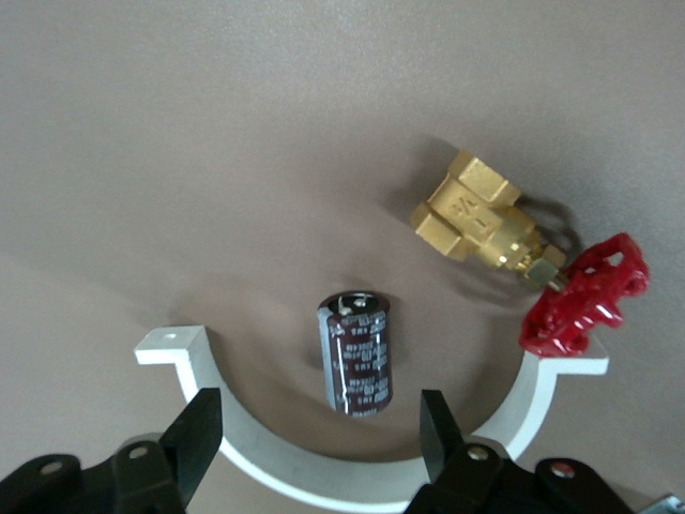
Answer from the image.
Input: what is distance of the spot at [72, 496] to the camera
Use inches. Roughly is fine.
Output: 4 inches
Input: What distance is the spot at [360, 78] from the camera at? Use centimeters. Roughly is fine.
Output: 16 centimeters
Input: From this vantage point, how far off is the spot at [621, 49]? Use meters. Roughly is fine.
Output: 0.14 meters
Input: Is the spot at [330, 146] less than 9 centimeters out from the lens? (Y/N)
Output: N
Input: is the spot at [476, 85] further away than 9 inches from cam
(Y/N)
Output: N
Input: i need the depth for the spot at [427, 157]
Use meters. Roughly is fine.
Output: 0.16 meters
